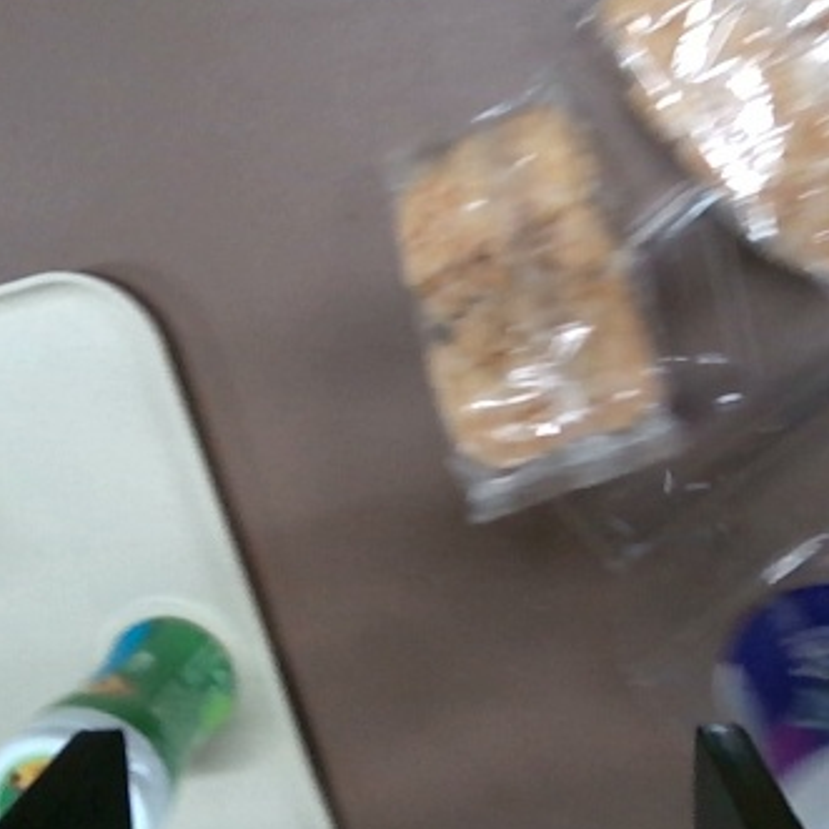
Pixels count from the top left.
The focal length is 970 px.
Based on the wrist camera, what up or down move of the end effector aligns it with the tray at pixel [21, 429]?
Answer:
Nudge it 19 millimeters up.
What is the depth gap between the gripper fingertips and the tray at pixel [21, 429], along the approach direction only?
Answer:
Looks like 200 millimeters.
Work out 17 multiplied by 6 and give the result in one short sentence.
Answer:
17 multiplied by 6 is 102.
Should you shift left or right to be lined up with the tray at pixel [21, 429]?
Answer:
Left, judging by the image.
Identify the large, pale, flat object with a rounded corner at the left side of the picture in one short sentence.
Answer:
It is a pale, off-white tray.
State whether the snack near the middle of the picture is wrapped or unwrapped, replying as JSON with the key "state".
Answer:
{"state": "wrapped"}
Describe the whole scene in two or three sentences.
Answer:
Seen from above, a brown surface holds baked-looking snacks in clear wrappers, with a pale tray at the left. A mostly green cylindrical container lies on the tray, and a purple and white object is partly in view at the lower right. The picture is somewhat blurry, and two dark gripper tips show at the bottom edge.
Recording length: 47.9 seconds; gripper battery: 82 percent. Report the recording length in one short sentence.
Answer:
The recording length is 47.9 seconds.
